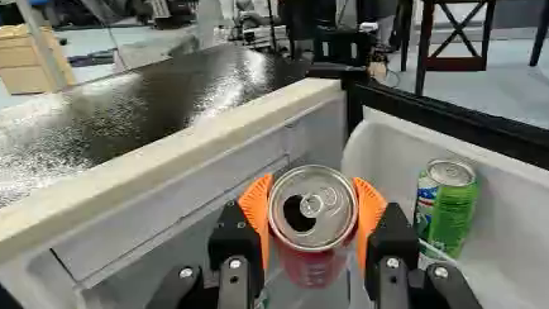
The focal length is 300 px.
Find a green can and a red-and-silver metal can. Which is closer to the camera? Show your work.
Green can: pixel (447, 182), depth ≈ 32.2 cm
Red-and-silver metal can: pixel (311, 201), depth ≈ 18.5 cm
Comparison: 18.5 < 32.2
Closer: red-and-silver metal can
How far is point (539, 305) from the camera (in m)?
0.336
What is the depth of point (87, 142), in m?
0.351
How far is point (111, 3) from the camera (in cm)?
653.7
